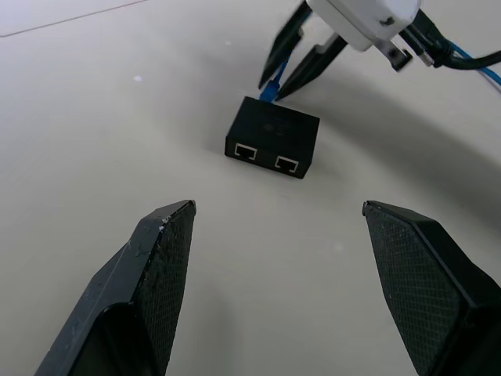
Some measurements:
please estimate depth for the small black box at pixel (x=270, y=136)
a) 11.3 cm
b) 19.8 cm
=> b)
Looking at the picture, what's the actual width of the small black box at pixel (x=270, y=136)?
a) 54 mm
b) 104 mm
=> a)
